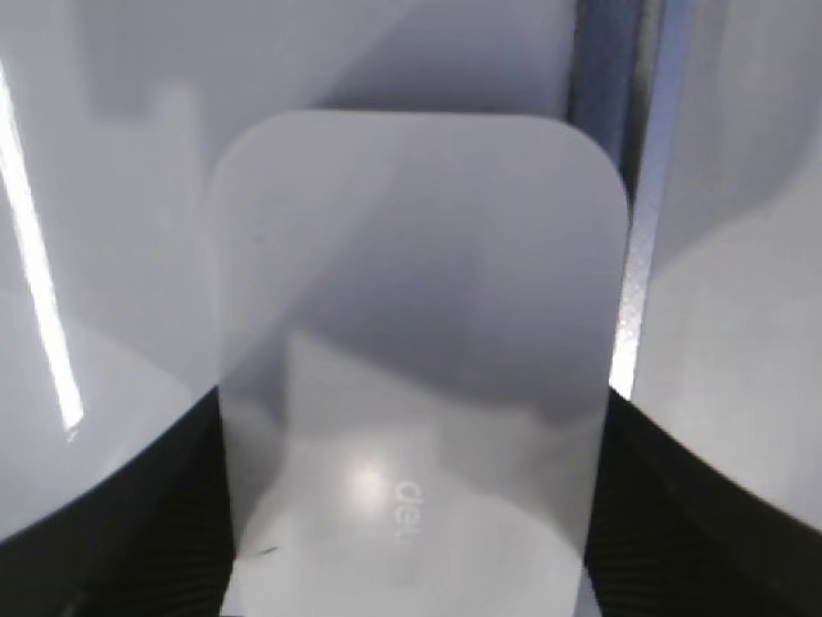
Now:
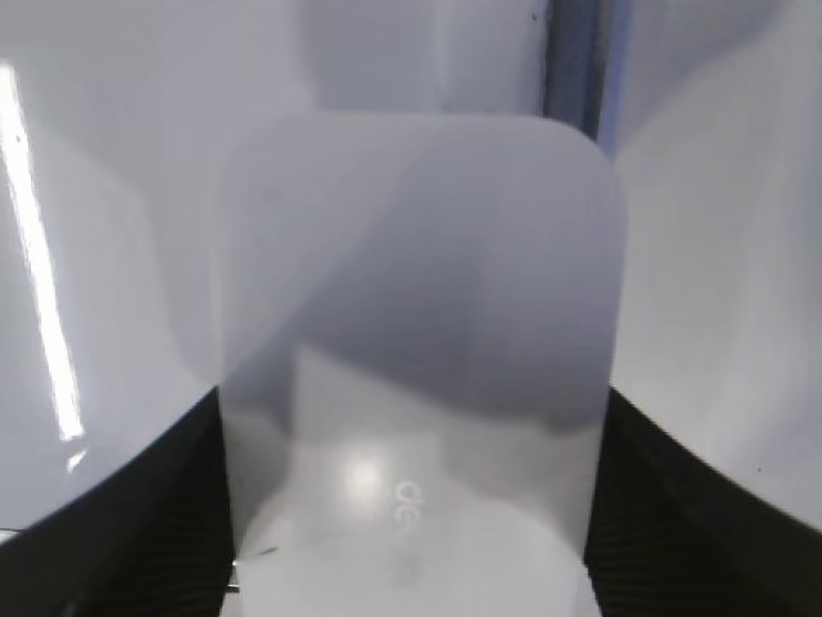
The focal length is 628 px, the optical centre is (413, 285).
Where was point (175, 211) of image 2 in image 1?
[62, 204]
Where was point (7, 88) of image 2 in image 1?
out of view
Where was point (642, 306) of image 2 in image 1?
[702, 318]
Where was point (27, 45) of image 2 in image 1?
out of view
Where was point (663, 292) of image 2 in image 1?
[730, 299]
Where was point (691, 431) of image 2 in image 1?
[759, 474]
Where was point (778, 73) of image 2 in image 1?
out of view
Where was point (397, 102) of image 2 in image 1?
[361, 41]
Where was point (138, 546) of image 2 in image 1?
on the gripper
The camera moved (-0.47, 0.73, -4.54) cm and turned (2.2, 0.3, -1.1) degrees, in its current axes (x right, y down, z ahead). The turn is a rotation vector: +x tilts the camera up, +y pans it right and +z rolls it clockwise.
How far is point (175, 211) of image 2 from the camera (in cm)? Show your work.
Same point in image 1: (62, 204)
Lens distortion: small
Corrected for the turn = (62, 204) rotated by (-2.2, -0.3, 1.1) degrees = (61, 221)
Parallax in x = 61 - 175 = -114 px
Pixels from centre = 61 - 413 = -352 px
Depth = (focal length * move right - pixels from centre * move ahead) / parallax = (628 * (-0.47) - (-352) * (-4.54)) / (-114) = (-295.16 - 1598.08) / (-114) = -1893.24 / (-114) = 16.6 cm
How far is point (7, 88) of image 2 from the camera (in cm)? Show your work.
Same point in image 1: out of view, so can't triangulate
Depth: about 15.8 cm
